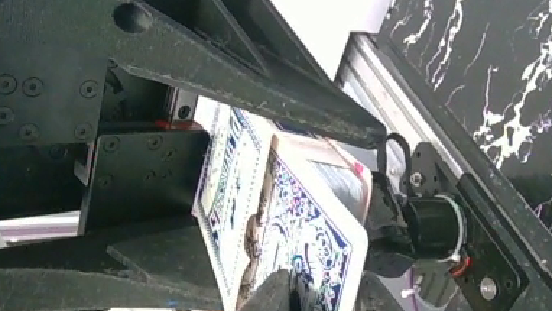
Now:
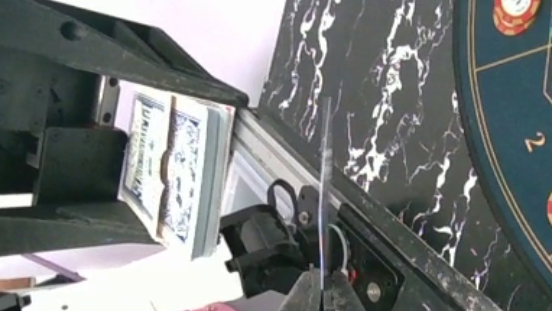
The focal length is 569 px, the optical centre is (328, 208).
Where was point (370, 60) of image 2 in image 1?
[532, 3]
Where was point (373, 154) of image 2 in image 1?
[515, 124]
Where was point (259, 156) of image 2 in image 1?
[373, 94]
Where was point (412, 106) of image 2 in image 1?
out of view
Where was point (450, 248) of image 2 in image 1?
out of view
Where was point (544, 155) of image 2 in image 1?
out of view
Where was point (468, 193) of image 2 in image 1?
out of view
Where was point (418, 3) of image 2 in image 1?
out of view
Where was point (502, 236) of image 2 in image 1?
out of view
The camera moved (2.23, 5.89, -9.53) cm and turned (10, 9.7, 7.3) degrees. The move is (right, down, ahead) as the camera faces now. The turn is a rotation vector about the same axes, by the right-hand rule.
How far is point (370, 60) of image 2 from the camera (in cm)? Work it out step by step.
In image 1: (532, 3)
Lens distortion: small
Corrected for the turn = (532, 3) rotated by (-10, -9.7, -7.3) degrees = (403, 99)
Parallax in y = 99 − 60 = 39 px
Pixels from centre = 99 − 208 = -109 px
Depth = (focal length × move down − pixels from centre × move ahead) ÷ parallax = (569 × 5.89 − (-109) × (-9.53)) ÷ 39 = (3351.41 − 1038.77) ÷ 39 = 2312.64 ÷ 39 = 59.3 cm
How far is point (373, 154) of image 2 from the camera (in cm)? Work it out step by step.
In image 1: (515, 124)
Lens distortion: small
Corrected for the turn = (515, 124) rotated by (-10, -9.7, -7.3) degrees = (406, 209)
Parallax in y = 209 − 154 = 55 px
Pixels from centre = 209 − 208 = 1 px
Depth = (focal length × move down − pixels from centre × move ahead) ÷ parallax = (569 × 5.89 − 1 × (-9.53)) ÷ 55 = (3351.41 − (-9.53)) ÷ 55 = 3360.94 ÷ 55 = 61.1 cm
